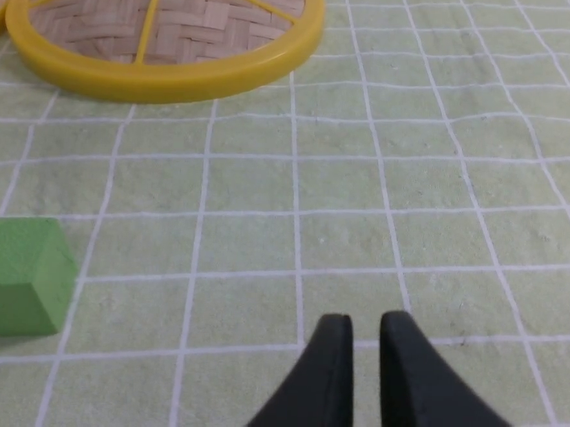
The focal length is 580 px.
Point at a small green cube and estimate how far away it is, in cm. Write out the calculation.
Pixel: (6, 274)
Edge pixels: (8, 218), (8, 336)
Apparent size = 336 - 218 = 118 px
Physical size: about 4.8 cm
Depth = focal length * physical size / apparent size = 580 * 4.8 / 118 = 23.6 cm
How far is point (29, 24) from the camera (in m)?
0.395
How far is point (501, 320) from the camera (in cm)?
25.9
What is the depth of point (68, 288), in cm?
25.4
